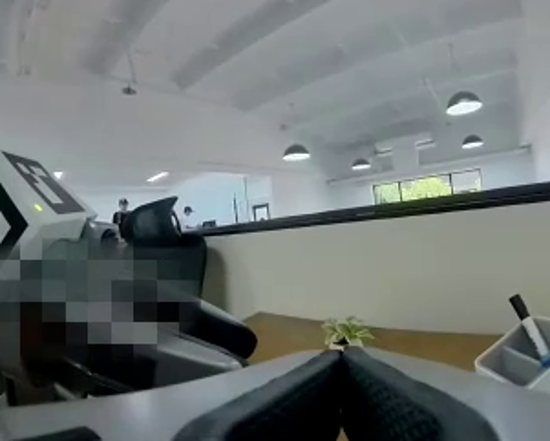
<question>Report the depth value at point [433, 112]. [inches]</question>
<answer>192.3 inches</answer>
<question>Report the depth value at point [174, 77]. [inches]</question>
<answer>174.4 inches</answer>
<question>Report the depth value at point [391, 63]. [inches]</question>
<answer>151.0 inches</answer>
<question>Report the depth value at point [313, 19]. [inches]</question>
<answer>124.9 inches</answer>
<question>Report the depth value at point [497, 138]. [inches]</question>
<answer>163.8 inches</answer>
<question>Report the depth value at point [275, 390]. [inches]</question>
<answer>3.1 inches</answer>
